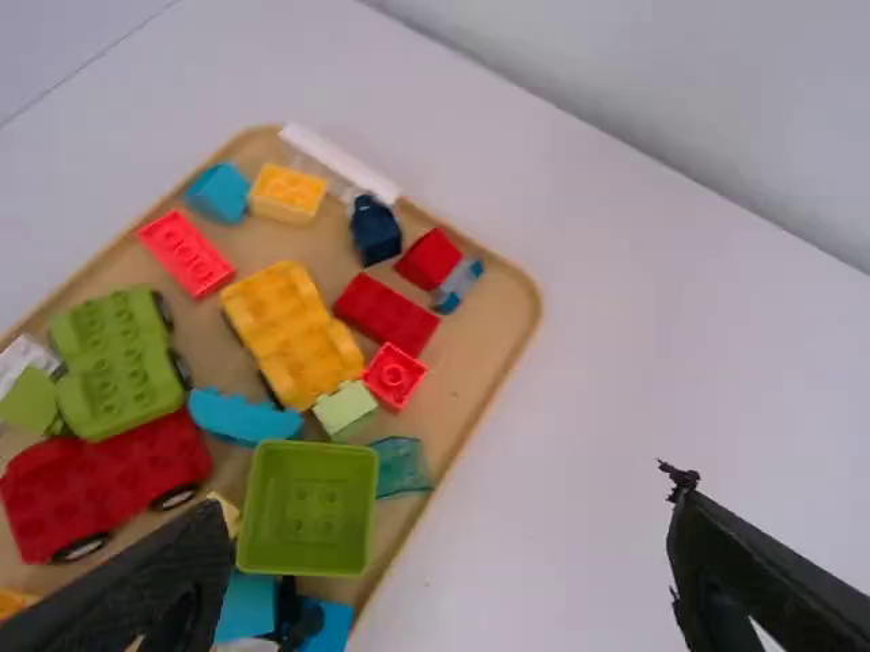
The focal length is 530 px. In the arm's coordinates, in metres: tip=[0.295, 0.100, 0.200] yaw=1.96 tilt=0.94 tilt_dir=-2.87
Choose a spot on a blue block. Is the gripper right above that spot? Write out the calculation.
Blue block: pixel (219, 192)
Going straight down, the gripper lands at: (386, 579)
Offset right in the picture: about -0.126 m
Offset up in the picture: about 0.238 m
Picture right, in the arm's axes = (cos(yaw), sin(yaw)) = (cos(1.96), sin(1.96)) = (-0.379, 0.925)
Picture up, in the arm's axes = (-sin(yaw), cos(yaw)) = (-0.925, -0.379)
Move = offset right * picture right + offset up * picture up = -0.126 * (-0.379, 0.925) + 0.238 * (-0.925, -0.379) = (-0.172, -0.207) m
New position = tip + move = (0.295, 0.100) + (-0.172, -0.207) = (0.123, -0.107) m
Distance to move = sqrt((-0.172)^2 + (-0.207)^2) = 0.269 m
Lined up (within 0.02 m)? 0.269 >= 0.02, so no
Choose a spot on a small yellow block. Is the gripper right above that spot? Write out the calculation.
Small yellow block: pixel (286, 194)
Going straight down, the gripper lands at: (386, 579)
Offset right in the picture: about -0.083 m
Offset up in the picture: about 0.244 m
Picture right, in the arm's axes = (cos(yaw), sin(yaw)) = (cos(1.96), sin(1.96)) = (-0.379, 0.925)
Picture up, in the arm's axes = (-sin(yaw), cos(yaw)) = (-0.925, -0.379)
Move = offset right * picture right + offset up * picture up = -0.083 * (-0.379, 0.925) + 0.244 * (-0.925, -0.379) = (-0.194, -0.169) m
New position = tip + move = (0.295, 0.100) + (-0.194, -0.169) = (0.101, -0.069) m
Distance to move = sqrt((-0.194)^2 + (-0.169)^2) = 0.257 m
Lined up (within 0.02 m)? 0.257 >= 0.02, so no
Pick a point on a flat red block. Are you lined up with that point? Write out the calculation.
Flat red block: pixel (388, 311)
Going straight down, the gripper lands at: (386, 579)
Offset right in the picture: about -0.007 m
Offset up in the picture: about 0.157 m
Picture right, in the arm's axes = (cos(yaw), sin(yaw)) = (cos(1.96), sin(1.96)) = (-0.379, 0.925)
Picture up, in the arm's axes = (-sin(yaw), cos(yaw)) = (-0.925, -0.379)
Move = offset right * picture right + offset up * picture up = -0.007 * (-0.379, 0.925) + 0.157 * (-0.925, -0.379) = (-0.143, -0.066) m
New position = tip + move = (0.295, 0.100) + (-0.143, -0.066) = (0.152, 0.034) m
Distance to move = sqrt((-0.143)^2 + (-0.066)^2) = 0.157 m
Lined up (within 0.02 m)? 0.157 >= 0.02, so no
